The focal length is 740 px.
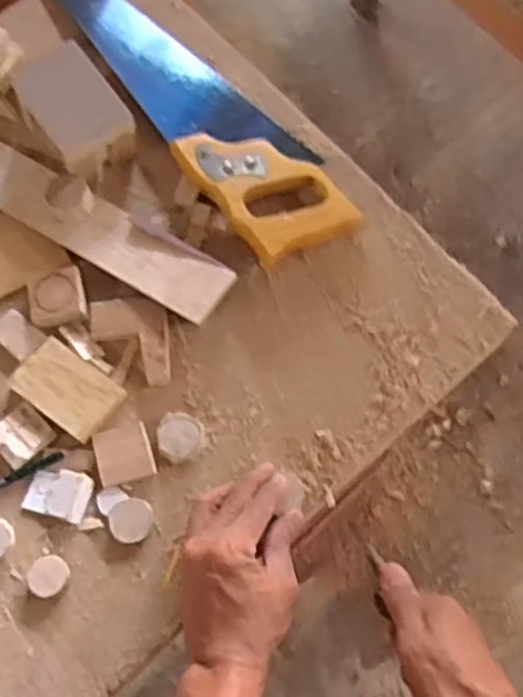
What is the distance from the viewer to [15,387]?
576 mm

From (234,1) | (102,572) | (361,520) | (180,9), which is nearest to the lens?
(102,572)

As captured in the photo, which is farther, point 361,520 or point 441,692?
point 361,520

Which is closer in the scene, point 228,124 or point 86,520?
point 86,520

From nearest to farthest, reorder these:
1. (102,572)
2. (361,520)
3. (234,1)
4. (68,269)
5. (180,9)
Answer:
(102,572), (68,269), (180,9), (361,520), (234,1)

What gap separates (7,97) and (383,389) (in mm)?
397

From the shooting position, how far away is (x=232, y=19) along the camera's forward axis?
1.633 meters

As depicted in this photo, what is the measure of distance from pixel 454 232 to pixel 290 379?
956mm

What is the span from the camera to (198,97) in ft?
2.179

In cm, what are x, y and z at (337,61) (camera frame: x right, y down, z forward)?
(15.9, -59.3, 159.3)

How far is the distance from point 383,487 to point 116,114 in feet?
2.884

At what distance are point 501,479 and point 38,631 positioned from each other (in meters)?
0.982

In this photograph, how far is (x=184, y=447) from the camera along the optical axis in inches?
22.20

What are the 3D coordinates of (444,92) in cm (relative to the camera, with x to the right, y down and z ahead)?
(37.7, -52.4, 156.1)

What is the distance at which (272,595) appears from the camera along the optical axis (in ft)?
1.574

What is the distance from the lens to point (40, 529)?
54.7cm

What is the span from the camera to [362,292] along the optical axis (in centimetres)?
60.8

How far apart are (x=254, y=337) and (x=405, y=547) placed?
31.89 inches

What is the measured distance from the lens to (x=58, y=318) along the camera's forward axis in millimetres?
593

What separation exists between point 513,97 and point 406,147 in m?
0.228

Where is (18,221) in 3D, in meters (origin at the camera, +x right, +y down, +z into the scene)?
(-0.201, -0.104, 0.633)

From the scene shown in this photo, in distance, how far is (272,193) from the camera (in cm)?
62.2

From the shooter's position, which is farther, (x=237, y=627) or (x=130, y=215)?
(x=130, y=215)
